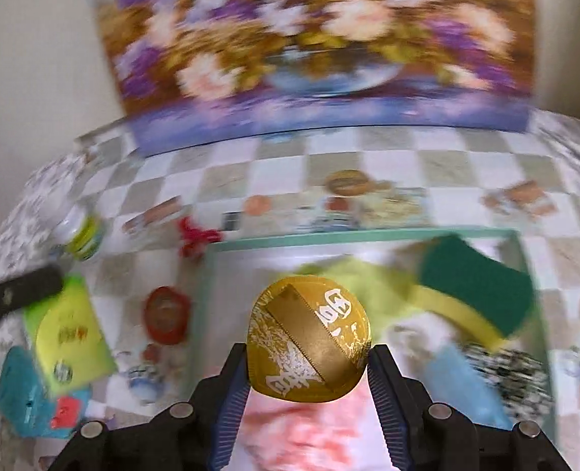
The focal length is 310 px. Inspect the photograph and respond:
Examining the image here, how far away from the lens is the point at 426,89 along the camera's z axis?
0.338 m

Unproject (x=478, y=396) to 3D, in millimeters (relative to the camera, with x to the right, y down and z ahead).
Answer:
(120, 100, 152)

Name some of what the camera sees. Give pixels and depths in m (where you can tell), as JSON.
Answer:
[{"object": "light blue mask", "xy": [464, 383], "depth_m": 0.164}, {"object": "round golden pouch", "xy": [308, 348], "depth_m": 0.107}, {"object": "teal plastic case", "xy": [21, 398]}, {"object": "red tape ring", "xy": [167, 314]}, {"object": "large floral painting", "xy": [311, 27], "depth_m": 0.314}, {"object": "white tray", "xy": [219, 276], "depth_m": 0.296}]

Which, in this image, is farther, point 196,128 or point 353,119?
point 196,128

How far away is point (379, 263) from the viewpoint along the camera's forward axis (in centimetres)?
27.3

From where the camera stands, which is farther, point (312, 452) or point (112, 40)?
point (112, 40)

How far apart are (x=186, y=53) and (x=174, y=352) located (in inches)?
14.21

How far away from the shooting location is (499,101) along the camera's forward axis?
31.9 centimetres

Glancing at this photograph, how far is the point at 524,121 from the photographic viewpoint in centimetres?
32.5

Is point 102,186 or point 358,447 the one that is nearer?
point 358,447

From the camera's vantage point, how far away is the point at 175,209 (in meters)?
0.375

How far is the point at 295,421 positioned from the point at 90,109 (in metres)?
0.649

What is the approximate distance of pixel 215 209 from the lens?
1.172 feet

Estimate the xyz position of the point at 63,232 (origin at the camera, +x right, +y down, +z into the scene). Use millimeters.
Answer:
(-272, -12, 305)

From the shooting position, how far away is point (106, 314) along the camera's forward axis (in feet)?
1.020

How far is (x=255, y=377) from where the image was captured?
0.107 meters

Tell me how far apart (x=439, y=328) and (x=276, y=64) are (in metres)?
0.344

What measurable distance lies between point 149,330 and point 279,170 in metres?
0.231
